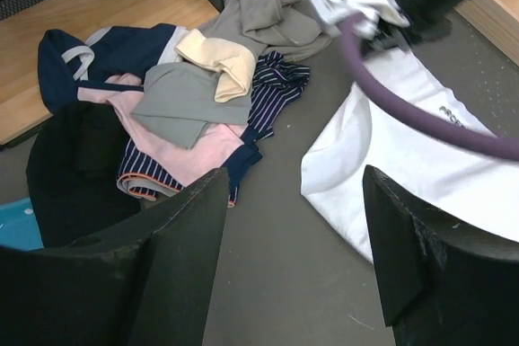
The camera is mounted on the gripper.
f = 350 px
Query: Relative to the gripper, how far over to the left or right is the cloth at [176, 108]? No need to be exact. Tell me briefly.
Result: Should be 122 mm left.
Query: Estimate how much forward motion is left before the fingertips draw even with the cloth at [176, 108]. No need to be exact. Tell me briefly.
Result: Around 169 mm to go.
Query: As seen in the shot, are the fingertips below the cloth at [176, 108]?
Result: Yes.
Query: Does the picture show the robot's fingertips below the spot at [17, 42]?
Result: Yes.
